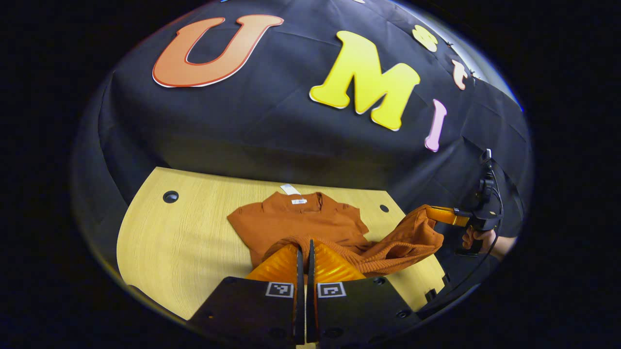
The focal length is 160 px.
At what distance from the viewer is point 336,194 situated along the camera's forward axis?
0.609 meters

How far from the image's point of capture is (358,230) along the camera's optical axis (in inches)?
18.55

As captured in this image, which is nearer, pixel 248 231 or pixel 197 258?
pixel 197 258

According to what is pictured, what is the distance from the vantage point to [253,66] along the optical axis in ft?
0.872

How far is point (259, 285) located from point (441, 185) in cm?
116.7

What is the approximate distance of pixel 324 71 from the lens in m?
0.320

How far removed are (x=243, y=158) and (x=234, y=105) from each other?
0.180 metres

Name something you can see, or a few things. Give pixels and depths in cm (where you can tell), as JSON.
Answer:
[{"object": "rust-orange ribbed knit garment", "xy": [301, 225], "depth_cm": 41.4}, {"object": "black cloth wall", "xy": [271, 131], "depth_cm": 39.8}, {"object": "pale wooden desk", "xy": [184, 243]}]

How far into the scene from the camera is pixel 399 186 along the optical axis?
797mm

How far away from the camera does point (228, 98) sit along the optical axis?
30.1 centimetres

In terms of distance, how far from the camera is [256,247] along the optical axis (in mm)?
309

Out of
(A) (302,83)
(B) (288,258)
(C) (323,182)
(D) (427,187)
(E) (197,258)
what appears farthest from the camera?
(D) (427,187)

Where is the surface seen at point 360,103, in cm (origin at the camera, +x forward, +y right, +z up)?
(40.8, 15.9, 26.2)

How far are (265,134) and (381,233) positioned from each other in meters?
0.554

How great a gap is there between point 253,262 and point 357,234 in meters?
0.325

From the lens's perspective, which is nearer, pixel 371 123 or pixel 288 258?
pixel 288 258

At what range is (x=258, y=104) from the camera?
1.111 ft

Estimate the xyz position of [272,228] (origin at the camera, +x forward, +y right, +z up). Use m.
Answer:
(0.373, -0.093, -0.144)
